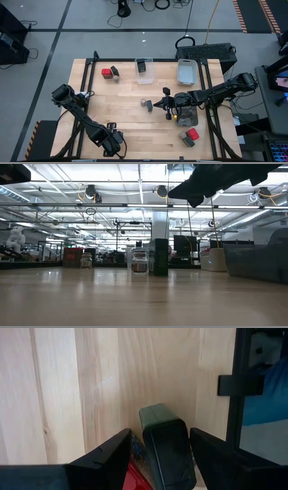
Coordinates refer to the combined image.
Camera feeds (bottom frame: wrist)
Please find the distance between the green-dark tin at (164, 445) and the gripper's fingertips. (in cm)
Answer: about 1.2 cm
